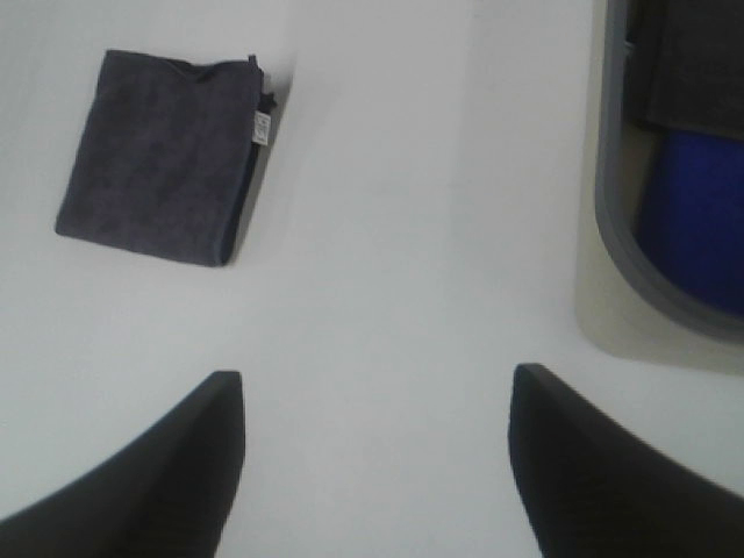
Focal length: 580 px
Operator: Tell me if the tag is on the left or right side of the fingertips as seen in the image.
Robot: left
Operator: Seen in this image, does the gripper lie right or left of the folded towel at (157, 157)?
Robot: right
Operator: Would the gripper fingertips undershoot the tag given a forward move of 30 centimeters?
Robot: yes
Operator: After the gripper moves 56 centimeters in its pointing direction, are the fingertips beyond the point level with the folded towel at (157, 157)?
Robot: yes
